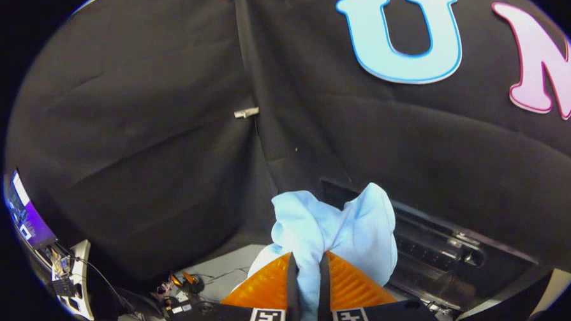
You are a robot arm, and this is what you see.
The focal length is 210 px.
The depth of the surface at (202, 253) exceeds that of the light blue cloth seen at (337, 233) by 116 centimetres.
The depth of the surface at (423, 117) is 46 centimetres.
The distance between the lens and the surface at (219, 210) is 113 centimetres.
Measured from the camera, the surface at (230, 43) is 77 centimetres away.
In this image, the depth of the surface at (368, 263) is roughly 12 centimetres.
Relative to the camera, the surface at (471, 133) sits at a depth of 36 centimetres.
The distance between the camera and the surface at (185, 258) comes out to 120 centimetres.
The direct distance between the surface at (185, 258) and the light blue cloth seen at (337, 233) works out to 148 centimetres.
